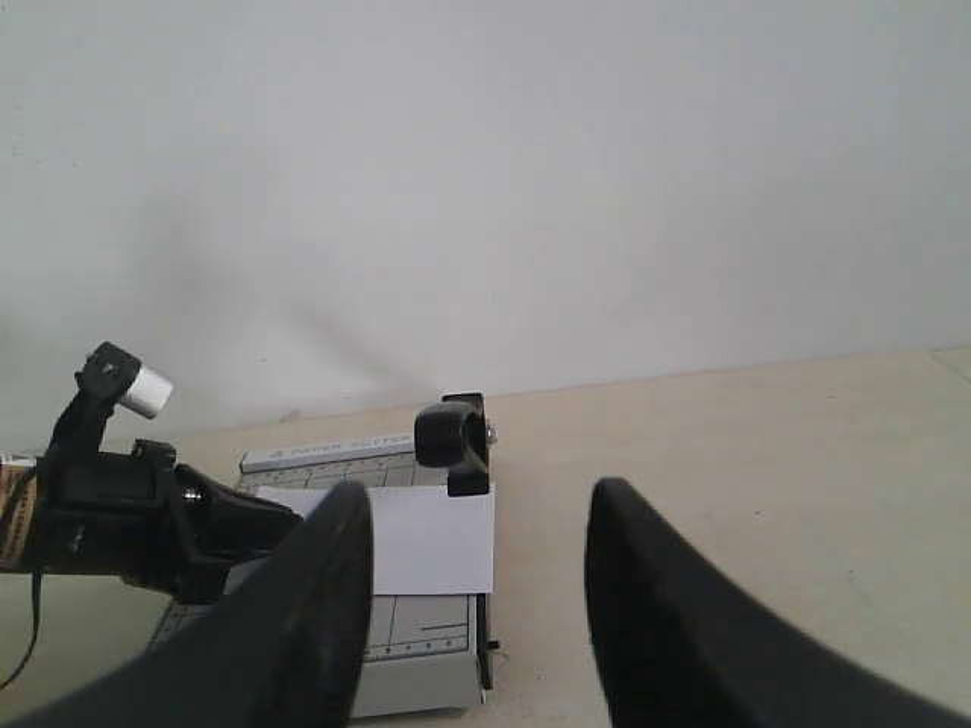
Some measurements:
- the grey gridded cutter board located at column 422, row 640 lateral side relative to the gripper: left
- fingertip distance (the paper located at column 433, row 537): 35.5cm
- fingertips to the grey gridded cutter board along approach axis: 20.0cm
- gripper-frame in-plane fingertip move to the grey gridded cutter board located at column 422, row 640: 2.7cm left, 20.7cm down
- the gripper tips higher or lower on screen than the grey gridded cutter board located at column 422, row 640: higher
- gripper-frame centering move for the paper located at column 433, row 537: 2.7cm left, 20.8cm down
